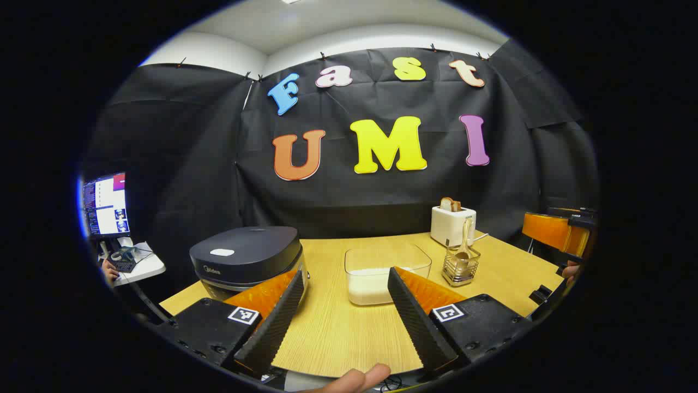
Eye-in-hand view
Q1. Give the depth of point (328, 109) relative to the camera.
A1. Looks like 80.3 centimetres.

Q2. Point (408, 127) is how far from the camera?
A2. The depth is 69.9 centimetres.

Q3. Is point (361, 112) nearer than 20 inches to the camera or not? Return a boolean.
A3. False

